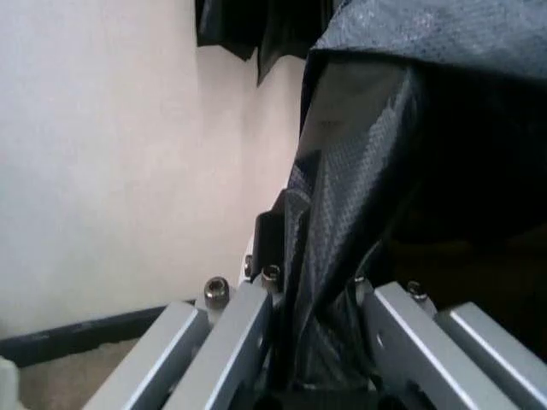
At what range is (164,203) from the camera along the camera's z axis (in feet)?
1.35

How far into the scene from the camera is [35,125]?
31.2cm

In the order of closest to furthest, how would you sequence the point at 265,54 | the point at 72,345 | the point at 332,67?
the point at 332,67, the point at 265,54, the point at 72,345

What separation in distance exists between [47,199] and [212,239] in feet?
0.75

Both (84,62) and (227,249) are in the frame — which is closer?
(84,62)

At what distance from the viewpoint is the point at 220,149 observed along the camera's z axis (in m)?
0.40

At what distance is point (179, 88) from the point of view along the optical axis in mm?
343

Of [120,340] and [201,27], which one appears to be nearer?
[201,27]

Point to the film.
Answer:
(359,171)

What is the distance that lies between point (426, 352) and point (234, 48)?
1.063 ft

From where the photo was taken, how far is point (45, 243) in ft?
1.25

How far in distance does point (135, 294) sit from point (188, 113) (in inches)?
10.55

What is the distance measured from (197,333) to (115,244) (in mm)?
405

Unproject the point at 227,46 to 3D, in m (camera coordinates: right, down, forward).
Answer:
(-0.054, -0.142, 0.322)

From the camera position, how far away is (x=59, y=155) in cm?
33.5

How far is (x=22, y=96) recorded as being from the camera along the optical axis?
296 millimetres

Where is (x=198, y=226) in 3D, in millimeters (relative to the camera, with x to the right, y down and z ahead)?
(-123, 23, 453)

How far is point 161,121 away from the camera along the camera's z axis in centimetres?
35.5
